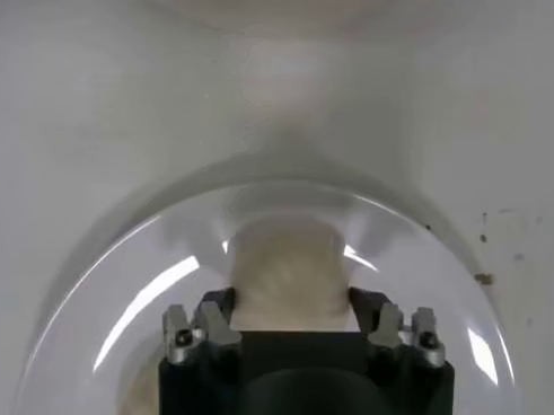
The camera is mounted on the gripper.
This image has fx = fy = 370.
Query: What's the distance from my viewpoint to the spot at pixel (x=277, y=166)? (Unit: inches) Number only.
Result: 9.9
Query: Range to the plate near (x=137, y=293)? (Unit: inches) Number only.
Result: 8.9
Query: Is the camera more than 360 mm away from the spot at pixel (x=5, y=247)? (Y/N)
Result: N
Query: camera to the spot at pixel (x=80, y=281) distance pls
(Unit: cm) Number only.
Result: 21.8
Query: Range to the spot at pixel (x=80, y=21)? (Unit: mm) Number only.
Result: 244
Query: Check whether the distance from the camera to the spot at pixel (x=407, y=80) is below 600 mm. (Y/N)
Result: Y
